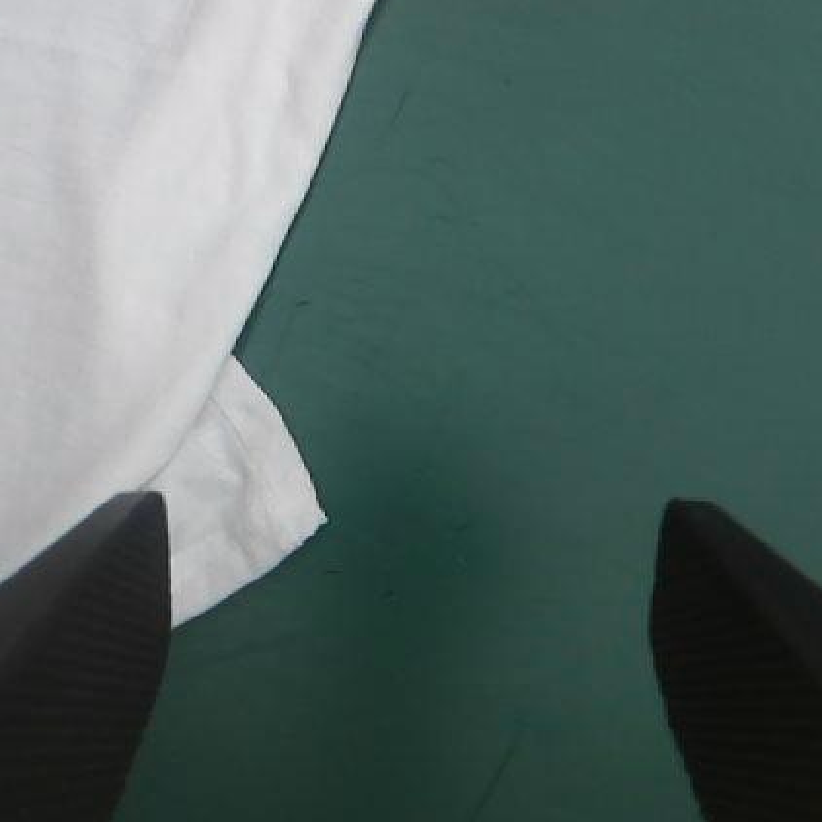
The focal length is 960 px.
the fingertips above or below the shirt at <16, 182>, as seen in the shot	below
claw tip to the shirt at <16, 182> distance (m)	0.253
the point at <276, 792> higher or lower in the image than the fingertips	lower
